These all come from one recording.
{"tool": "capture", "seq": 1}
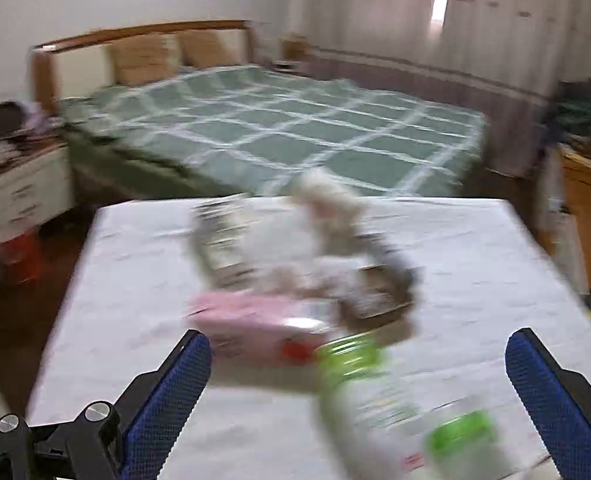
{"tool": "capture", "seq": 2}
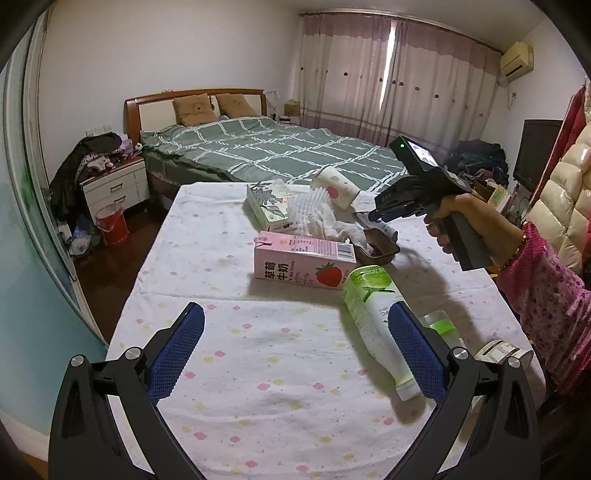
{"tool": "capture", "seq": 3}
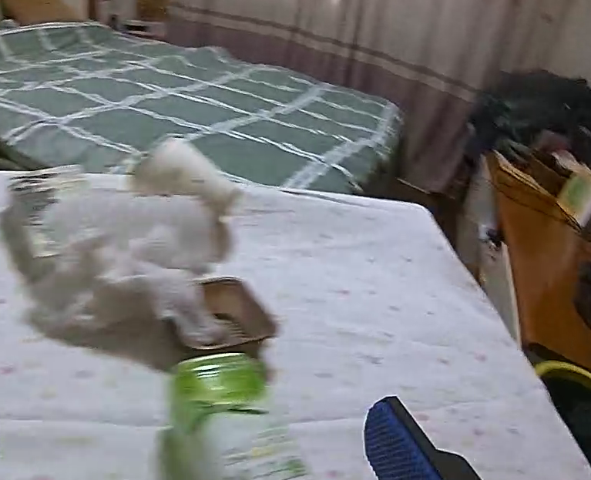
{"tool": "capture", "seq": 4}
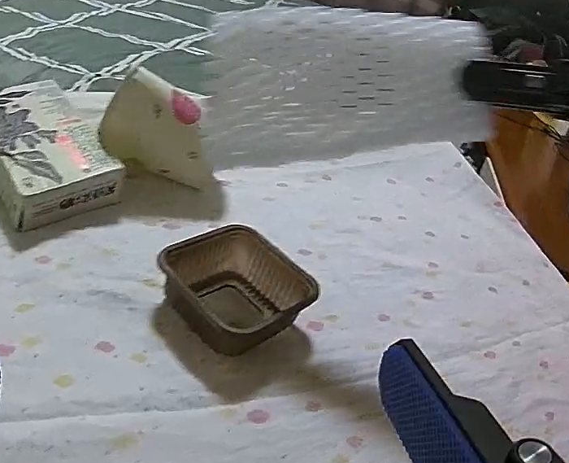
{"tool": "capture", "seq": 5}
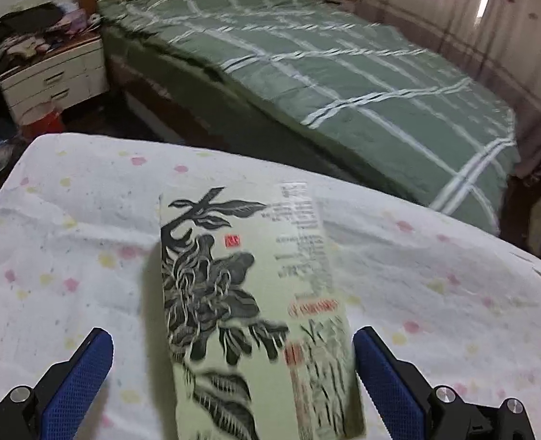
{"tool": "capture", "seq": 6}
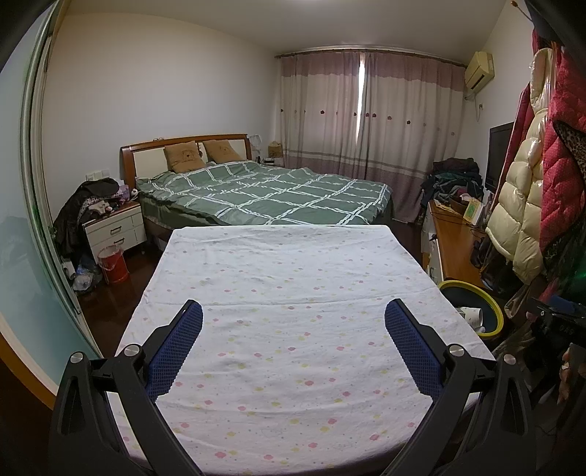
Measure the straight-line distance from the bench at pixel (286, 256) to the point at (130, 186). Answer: about 2.07 m
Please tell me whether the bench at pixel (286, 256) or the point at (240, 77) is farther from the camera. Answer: the point at (240, 77)
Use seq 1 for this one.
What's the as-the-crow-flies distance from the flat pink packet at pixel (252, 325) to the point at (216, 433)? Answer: about 0.10 m
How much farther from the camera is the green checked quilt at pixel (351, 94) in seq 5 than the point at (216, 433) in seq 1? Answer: 0.49 m
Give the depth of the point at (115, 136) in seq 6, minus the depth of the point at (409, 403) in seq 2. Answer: 1.35 m
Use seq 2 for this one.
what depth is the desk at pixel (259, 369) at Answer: about 0.19 m
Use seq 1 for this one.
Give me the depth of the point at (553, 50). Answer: about 2.06 m
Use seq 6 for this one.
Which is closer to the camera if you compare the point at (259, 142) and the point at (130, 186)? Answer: the point at (130, 186)
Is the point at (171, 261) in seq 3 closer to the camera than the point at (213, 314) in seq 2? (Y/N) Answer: N
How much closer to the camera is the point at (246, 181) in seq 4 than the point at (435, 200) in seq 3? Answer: 2.59 m
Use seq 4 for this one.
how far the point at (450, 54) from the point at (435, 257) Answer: about 0.19 m
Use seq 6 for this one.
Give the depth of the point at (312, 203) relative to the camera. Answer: about 1.50 m
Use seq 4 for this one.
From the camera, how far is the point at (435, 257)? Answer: about 0.38 m
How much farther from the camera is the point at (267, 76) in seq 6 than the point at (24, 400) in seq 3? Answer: 2.76 m
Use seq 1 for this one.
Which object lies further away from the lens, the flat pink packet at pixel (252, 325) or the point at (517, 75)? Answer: the point at (517, 75)
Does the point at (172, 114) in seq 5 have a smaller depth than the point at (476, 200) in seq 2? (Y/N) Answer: N
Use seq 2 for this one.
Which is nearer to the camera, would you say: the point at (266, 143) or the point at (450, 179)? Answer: the point at (450, 179)
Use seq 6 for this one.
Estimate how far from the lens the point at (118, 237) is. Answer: about 1.50 m
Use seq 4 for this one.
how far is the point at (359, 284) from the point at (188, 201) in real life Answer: about 0.13 m
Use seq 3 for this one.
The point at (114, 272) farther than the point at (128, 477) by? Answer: about 0.08 m
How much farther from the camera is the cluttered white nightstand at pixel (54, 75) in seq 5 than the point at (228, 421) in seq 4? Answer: 0.85 m
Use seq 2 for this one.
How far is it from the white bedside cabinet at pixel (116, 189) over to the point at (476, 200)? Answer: about 1.97 m
